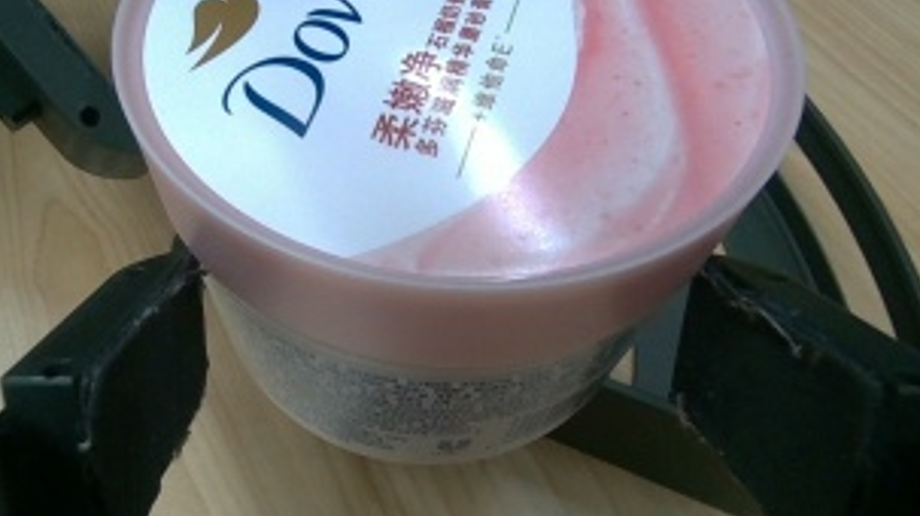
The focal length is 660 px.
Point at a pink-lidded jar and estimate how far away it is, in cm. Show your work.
Position in the image: (463, 101)
Endpoints: (153, 179), (766, 179)
Size in pixels = 766 − 153 = 613 px
Actual size ≈ 6.6 cm
Distance from the camera = focal length × actual size ÷ size in pixels = 660 × 6.6 ÷ 613 = 7.1 cm
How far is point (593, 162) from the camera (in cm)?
7.0
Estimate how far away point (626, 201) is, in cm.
6.8
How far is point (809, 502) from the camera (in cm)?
7.1
